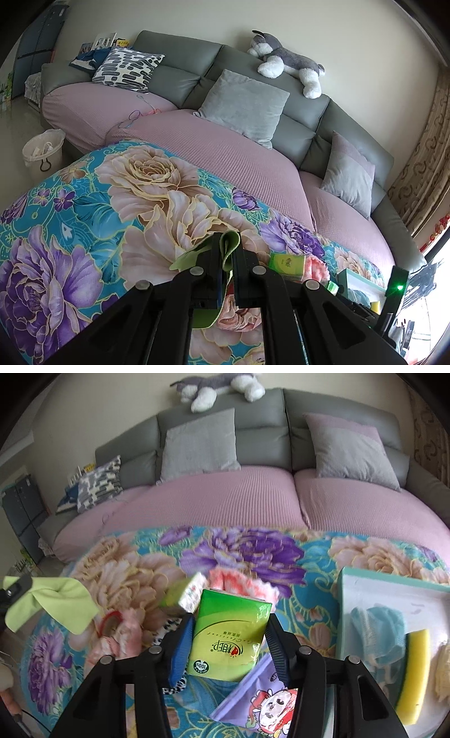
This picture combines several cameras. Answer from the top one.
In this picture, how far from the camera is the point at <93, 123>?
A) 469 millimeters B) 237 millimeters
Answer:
A)
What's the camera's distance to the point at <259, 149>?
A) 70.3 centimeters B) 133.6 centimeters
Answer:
A)
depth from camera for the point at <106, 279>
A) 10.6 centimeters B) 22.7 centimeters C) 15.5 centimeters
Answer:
C)
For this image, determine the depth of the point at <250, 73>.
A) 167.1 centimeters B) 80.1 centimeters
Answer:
B)
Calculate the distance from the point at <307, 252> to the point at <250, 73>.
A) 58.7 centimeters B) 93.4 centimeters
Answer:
B)
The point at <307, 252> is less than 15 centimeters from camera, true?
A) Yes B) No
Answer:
B)
